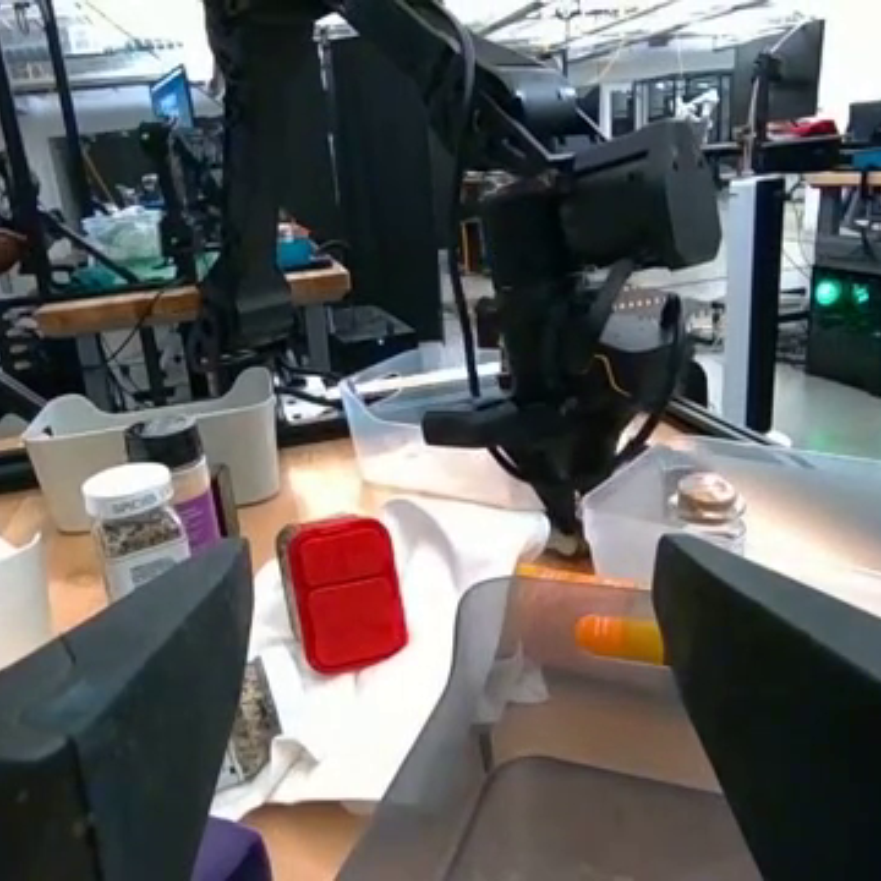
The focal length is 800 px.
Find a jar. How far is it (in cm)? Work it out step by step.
Position in the image: (138, 527)
Edge pixels: (96, 538), (176, 517)
Apparent size = sqrt((176 - 96)**2 + (538 - 517)**2) = 83 px
Real size ~ 4.1 cm
Distance = focal length * real size / apparent size = 800 * 4.1 / 83 = 39.5 cm
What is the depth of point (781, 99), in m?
3.839
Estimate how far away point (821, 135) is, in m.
3.613
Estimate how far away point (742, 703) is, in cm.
8.5
